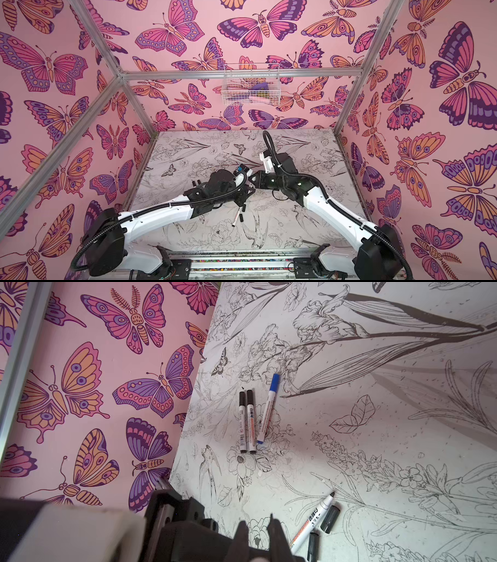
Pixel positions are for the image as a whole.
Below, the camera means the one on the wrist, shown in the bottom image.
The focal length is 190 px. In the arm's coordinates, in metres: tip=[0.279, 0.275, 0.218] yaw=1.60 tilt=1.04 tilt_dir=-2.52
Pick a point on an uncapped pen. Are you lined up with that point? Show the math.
Uncapped pen: at (312, 522)
Spot straight below the gripper: (255, 531)
Offset right in the image ≈ -0.072 m, after correcting for the viewing angle (in raw pixels, the point is right of the landing spot)
Offset up in the image ≈ -0.020 m, after correcting for the viewing angle (in raw pixels, the point is above the landing spot)
Image right, in the arm's axes = (cos(yaw), sin(yaw)) = (cos(1.60), sin(1.60)) = (-0.029, 1.000)
Image up, in the arm's axes = (-sin(yaw), cos(yaw)) = (-1.000, -0.029)
Move = offset right * image right + offset up * image up = -0.072 * (-0.029, 1.000) + (-0.020) * (-1.000, -0.029) = (0.022, -0.071) m
Goal = tip + move = (0.279, 0.275) + (0.022, -0.071) = (0.301, 0.204) m
Distance to move = sqrt(0.022^2 + (-0.071)^2) = 0.074 m
Lined up (within 0.02 m)? 0.074 >= 0.02, so no
